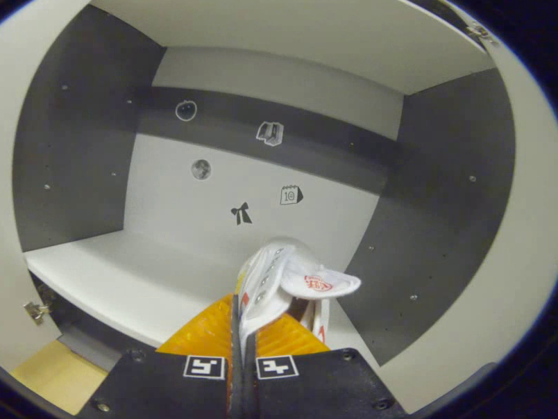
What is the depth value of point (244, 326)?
Roughly 4.0 inches from the viewpoint.
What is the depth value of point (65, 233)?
Roughly 8.8 inches from the viewpoint.
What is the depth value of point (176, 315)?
Roughly 8.5 inches from the viewpoint.
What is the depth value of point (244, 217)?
Roughly 16.1 inches from the viewpoint.
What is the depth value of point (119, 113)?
Roughly 10.8 inches from the viewpoint.
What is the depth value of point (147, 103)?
Roughly 13.1 inches from the viewpoint.
